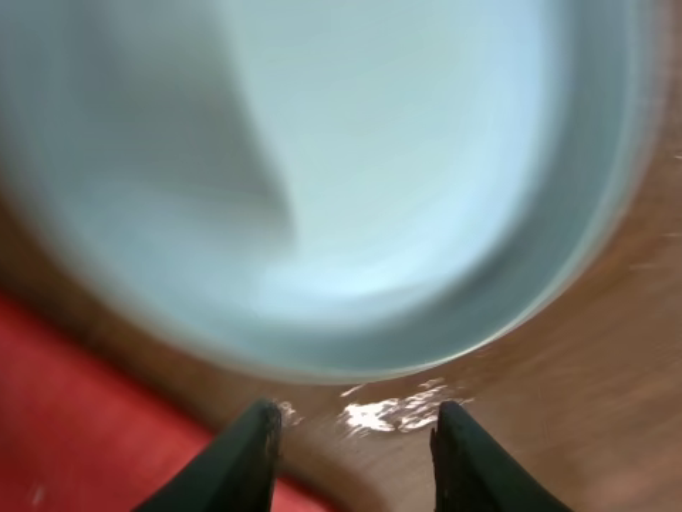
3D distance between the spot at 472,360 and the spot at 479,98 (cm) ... 10.4
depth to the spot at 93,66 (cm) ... 15.9
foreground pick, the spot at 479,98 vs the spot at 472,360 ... spot at 479,98
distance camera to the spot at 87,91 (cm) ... 16.5
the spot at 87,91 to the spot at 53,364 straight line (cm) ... 16.6
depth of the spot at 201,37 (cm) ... 14.6
